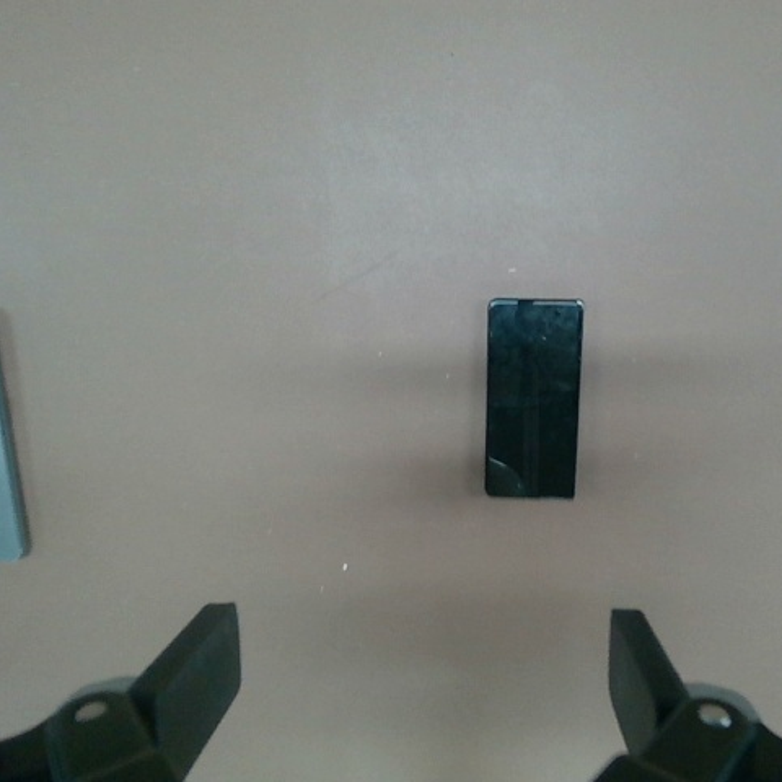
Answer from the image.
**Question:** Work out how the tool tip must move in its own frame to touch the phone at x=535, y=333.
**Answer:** Right 0.061 m / up 0.068 m / forward 0.318 m.

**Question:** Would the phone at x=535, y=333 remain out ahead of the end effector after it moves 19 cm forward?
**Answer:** Yep.

